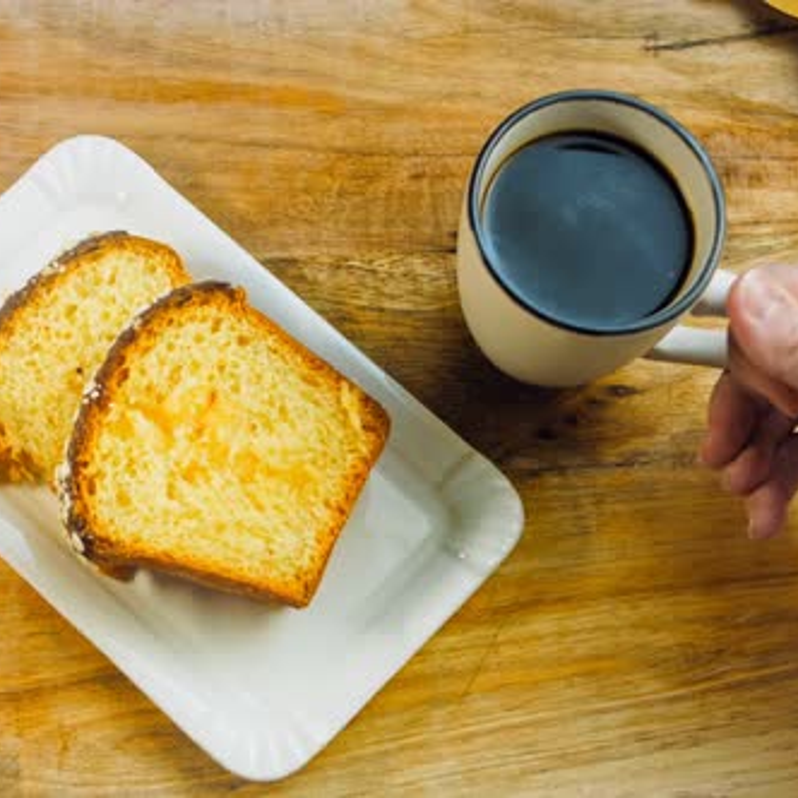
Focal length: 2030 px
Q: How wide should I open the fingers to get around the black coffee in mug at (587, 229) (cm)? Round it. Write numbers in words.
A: Seven centimetres
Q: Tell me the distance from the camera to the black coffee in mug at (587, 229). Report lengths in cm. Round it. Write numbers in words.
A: Sixty-four centimetres
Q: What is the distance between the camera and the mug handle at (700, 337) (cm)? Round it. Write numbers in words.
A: Sixty-four centimetres
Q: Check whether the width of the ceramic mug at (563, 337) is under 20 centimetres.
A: Yes
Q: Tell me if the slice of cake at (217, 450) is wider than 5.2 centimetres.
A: Yes
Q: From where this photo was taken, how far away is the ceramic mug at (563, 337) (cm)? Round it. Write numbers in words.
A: Sixty-two centimetres
